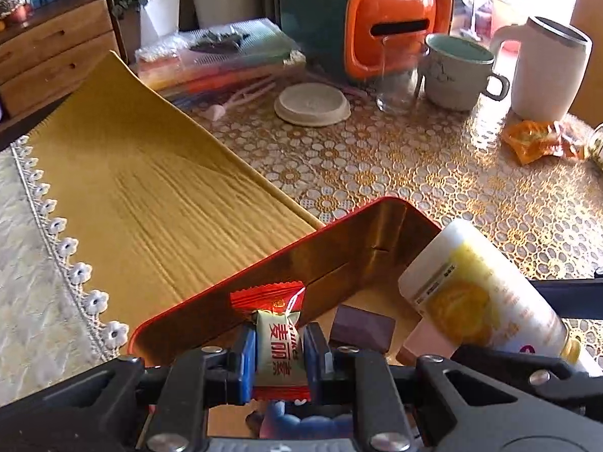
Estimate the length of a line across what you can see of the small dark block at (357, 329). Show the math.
Actual span: about 3.7 cm
Opposite edges: (331, 324), (393, 336)
Span in pixels = sqrt((393 - 331)^2 + (336 - 324)^2) = 63 px
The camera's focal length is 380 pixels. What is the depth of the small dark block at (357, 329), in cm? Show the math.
Depth = focal length * actual span / span in pixels = 380 * 3.7 / 63 = 22.3 cm
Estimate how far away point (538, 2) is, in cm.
166.6
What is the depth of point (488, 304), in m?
0.129
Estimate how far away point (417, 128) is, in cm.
38.0
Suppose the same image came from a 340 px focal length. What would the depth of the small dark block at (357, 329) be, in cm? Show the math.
Depth = focal length * actual span / span in pixels = 340 * 3.7 / 63 = 20.0 cm
